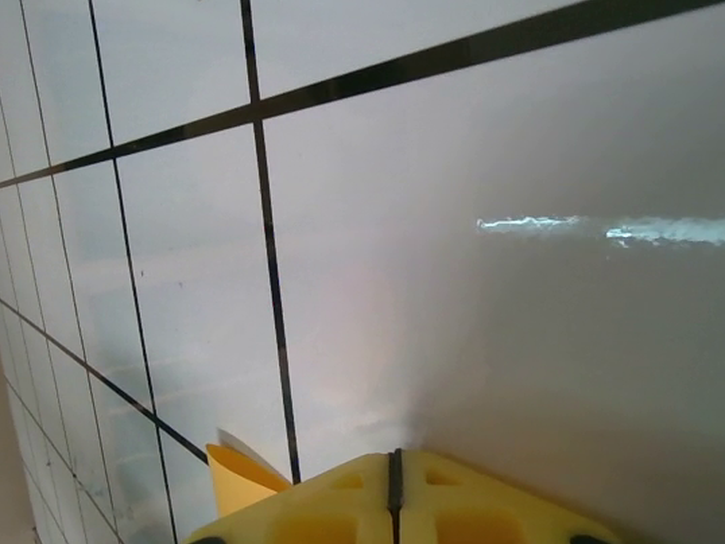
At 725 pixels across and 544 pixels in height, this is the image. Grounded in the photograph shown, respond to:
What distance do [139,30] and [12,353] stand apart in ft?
1.539

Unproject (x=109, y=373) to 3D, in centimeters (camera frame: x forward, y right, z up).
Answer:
(24.6, -11.5, -4.7)

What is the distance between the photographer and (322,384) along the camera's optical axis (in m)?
0.112

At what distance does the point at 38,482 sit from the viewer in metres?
0.547

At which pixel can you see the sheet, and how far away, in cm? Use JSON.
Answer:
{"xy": [240, 476], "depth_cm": 14.1}

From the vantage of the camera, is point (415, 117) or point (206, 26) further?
point (206, 26)

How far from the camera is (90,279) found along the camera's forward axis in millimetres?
243

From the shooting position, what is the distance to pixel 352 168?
0.306ft

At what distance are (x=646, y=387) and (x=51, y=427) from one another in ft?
1.502

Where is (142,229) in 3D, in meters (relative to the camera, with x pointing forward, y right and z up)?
(0.180, -0.073, 0.014)

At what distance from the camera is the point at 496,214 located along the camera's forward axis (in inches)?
2.84

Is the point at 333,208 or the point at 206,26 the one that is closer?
the point at 333,208

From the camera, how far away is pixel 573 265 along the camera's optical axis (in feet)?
0.212

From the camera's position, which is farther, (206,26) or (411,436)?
(206,26)

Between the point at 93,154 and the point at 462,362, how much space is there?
0.182 m

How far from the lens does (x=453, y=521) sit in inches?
2.72

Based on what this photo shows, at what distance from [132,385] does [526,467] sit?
190 mm

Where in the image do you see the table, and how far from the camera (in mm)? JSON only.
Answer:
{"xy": [493, 132], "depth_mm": 70}

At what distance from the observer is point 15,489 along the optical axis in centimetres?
65.0
